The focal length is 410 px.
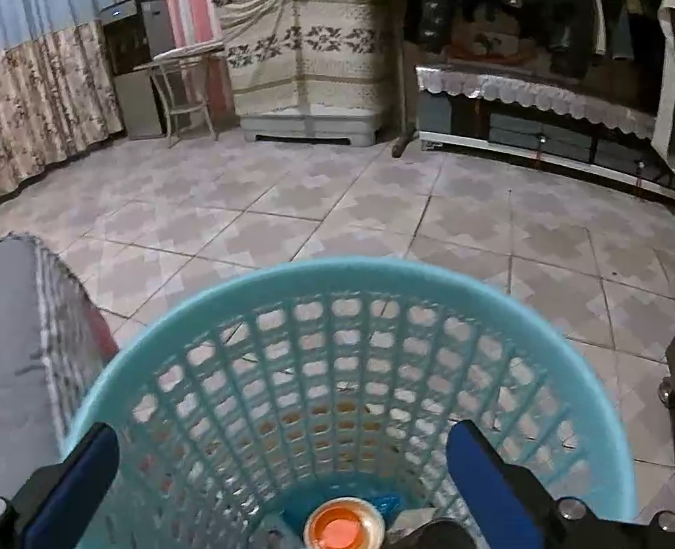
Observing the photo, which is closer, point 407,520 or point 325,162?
point 407,520

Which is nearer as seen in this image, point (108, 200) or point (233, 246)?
point (233, 246)

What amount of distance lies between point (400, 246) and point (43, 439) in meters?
1.091

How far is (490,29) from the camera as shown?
168.0cm

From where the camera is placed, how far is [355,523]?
27.4cm

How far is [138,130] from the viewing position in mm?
2499

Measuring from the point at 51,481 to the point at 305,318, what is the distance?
189 mm

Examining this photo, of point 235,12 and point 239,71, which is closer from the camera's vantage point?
point 235,12

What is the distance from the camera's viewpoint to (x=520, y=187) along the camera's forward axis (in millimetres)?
1525

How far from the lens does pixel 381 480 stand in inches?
13.28

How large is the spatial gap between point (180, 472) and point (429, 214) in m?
1.244

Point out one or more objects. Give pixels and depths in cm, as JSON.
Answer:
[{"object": "teal basket", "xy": [509, 306], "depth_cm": 20.3}]

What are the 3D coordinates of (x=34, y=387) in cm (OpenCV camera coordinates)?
(-18.4, 6.7, 19.1)

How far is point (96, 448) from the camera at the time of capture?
3.15 inches

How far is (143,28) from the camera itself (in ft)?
6.737

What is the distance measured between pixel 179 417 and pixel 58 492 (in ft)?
0.522

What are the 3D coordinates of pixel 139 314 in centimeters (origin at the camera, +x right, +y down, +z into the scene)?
(-51.9, 10.2, 98.0)

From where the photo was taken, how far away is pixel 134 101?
2.364m
